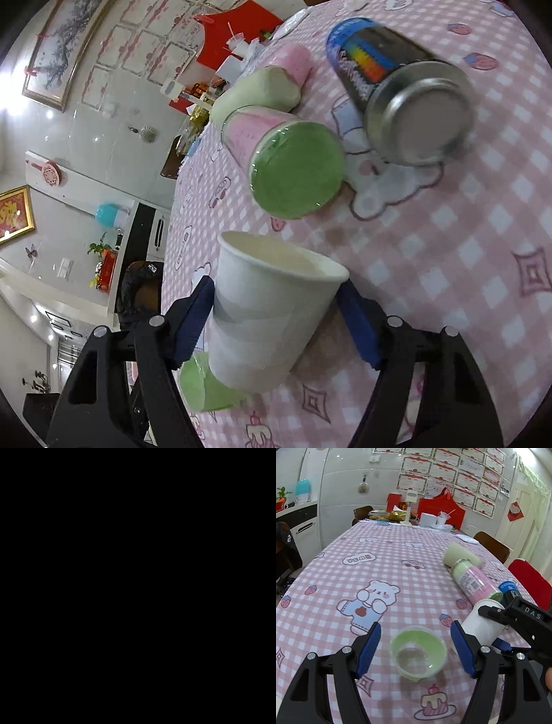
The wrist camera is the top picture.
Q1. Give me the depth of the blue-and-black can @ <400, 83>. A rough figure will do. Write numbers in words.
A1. Six centimetres

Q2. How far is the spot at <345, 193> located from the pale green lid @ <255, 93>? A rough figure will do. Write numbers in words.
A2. Fifteen centimetres

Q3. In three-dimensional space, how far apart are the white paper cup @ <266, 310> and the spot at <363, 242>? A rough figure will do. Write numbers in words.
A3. Seven centimetres

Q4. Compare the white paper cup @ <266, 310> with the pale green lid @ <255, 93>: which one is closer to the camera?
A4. The white paper cup

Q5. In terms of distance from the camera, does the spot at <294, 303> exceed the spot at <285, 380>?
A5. No

